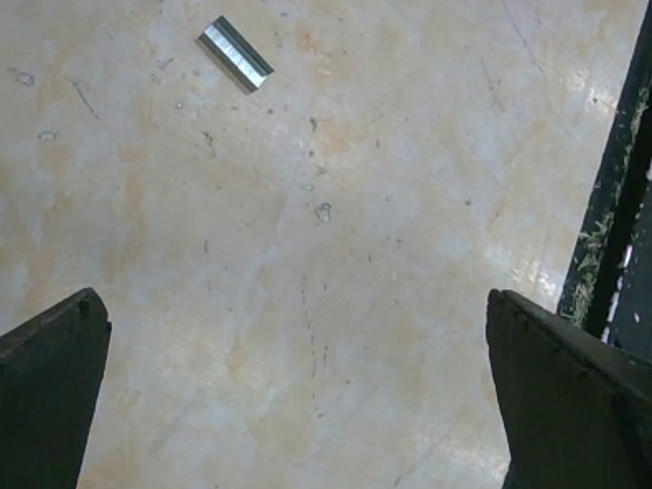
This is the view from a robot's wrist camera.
Determine the distance from the surface at (x=544, y=50) to the surface at (x=356, y=400).
Going straight from the surface at (x=544, y=50) to the surface at (x=356, y=400) covers 9.2 inches.

I'm trying to figure out if the surface at (x=638, y=71) or the surface at (x=448, y=264) is closer to the camera. Which?
Between the surface at (x=448, y=264) and the surface at (x=638, y=71), the nearer to the camera turns out to be the surface at (x=448, y=264).

Can you see whether the surface at (x=135, y=155) or the surface at (x=544, y=50) is farther from the camera?
Of the surface at (x=135, y=155) and the surface at (x=544, y=50), the camera is farther from the surface at (x=544, y=50).

What's the 3D distance the surface at (x=638, y=71) to the surface at (x=448, y=264)?
Going straight from the surface at (x=638, y=71) to the surface at (x=448, y=264) covers 8.0 inches.

Please tell me the depth of the surface at (x=149, y=412) as seen from the camera.
The surface at (x=149, y=412) has a depth from the camera of 10.7 inches.

Estimate the distance from the camera to the surface at (x=142, y=460).
The distance between the lens and the surface at (x=142, y=460) is 10.7 inches.

